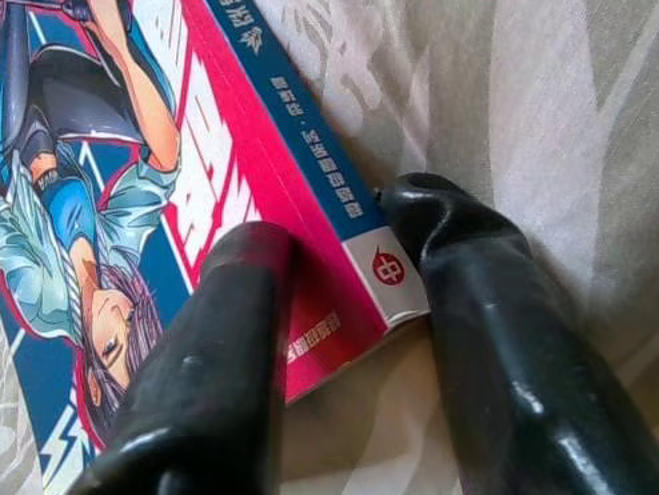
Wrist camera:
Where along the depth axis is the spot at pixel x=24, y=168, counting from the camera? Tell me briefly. Somewhere near 191 millimetres.
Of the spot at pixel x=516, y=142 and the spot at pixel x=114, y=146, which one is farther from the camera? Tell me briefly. Farther: the spot at pixel x=114, y=146
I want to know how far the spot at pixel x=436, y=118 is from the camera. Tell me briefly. 91 millimetres or so.
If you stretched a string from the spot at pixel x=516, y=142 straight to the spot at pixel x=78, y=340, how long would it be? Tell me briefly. roughly 149 millimetres
